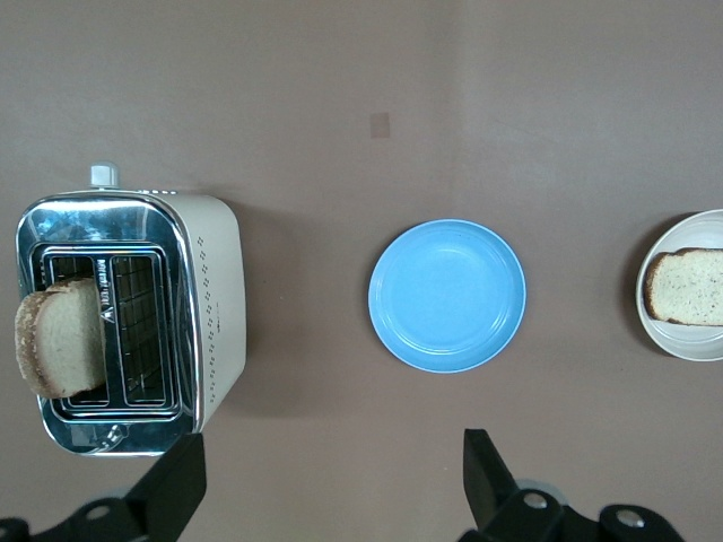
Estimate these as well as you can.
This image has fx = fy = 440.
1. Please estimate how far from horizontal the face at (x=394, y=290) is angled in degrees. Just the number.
10
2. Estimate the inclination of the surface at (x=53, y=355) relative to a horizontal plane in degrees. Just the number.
76
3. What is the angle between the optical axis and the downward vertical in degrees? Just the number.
9
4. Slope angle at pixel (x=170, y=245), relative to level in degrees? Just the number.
7
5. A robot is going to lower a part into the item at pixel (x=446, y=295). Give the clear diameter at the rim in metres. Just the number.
0.185
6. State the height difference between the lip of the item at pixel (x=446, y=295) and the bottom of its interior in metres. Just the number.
0.015
